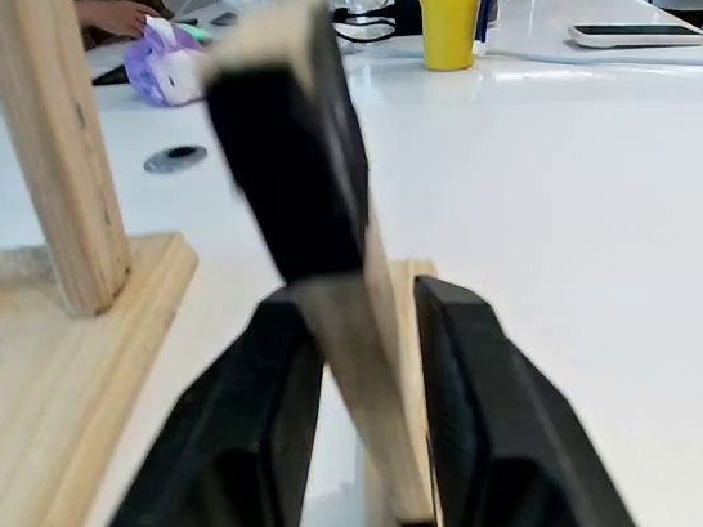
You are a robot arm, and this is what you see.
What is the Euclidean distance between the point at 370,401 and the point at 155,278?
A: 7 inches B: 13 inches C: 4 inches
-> A
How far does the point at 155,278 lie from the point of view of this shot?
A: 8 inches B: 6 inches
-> A
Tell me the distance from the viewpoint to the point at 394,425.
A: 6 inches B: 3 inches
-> B
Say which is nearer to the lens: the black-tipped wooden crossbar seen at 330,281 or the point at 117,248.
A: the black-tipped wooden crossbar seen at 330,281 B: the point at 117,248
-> A
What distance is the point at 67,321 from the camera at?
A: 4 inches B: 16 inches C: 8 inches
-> C
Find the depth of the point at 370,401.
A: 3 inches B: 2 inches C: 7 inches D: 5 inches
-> A
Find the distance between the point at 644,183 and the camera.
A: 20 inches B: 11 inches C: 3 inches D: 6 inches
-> B
